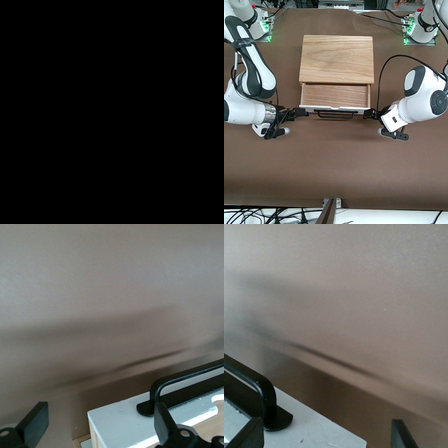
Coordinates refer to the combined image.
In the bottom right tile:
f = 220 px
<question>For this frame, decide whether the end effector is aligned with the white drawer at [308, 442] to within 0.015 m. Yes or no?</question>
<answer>no</answer>
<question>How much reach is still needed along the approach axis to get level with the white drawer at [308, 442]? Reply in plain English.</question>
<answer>The forward offset of the white drawer at [308, 442] from the gripper's fingertips along the gripper's axis is 1.3 cm.</answer>
